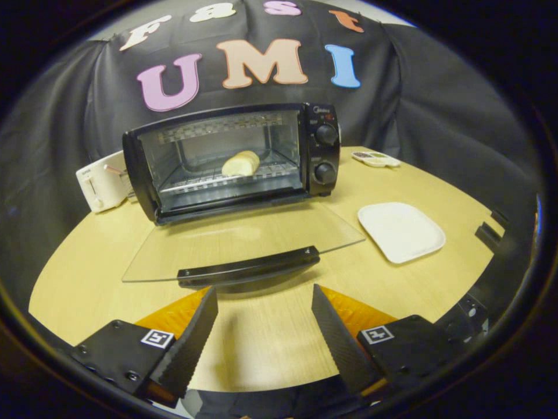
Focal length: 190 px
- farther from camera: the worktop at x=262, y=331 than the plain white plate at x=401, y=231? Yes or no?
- no
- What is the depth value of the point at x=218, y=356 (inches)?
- approximately 4.6 in
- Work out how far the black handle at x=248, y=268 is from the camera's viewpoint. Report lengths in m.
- approximately 0.161 m
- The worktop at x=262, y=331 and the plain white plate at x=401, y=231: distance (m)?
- approximately 0.257 m
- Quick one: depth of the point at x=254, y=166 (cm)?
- approximately 29.5 cm
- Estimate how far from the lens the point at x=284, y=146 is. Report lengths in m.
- approximately 0.362 m
